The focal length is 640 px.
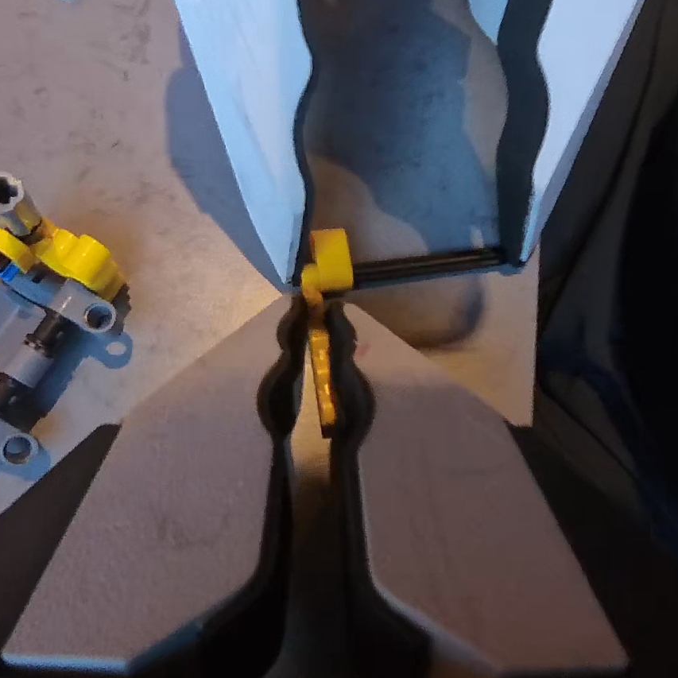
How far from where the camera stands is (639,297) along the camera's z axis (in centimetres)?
27.5

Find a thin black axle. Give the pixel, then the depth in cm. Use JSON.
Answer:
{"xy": [425, 262], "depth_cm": 15.7}

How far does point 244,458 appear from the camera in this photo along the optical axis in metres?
0.089

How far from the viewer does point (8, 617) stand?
6.6 centimetres

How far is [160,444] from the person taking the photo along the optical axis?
0.091m

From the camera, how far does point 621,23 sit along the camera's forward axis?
124 mm

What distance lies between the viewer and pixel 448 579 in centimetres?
7.2

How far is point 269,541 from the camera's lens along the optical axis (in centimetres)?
7.6

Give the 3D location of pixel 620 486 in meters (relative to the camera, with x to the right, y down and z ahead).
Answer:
(0.118, 0.063, 0.269)

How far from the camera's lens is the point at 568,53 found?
0.411 ft

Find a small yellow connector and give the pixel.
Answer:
(323, 367)
